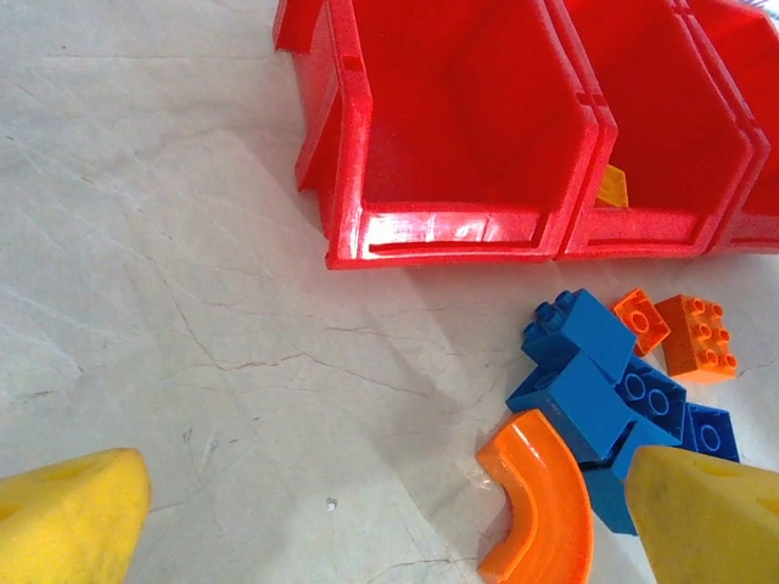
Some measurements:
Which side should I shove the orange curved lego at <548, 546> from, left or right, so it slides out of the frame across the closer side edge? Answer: Left.
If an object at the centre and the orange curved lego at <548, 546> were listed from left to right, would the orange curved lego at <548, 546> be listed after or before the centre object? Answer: After.
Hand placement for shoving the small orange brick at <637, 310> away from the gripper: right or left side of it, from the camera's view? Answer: Left.
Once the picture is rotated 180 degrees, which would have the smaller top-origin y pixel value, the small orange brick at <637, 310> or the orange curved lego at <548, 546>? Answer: The orange curved lego.
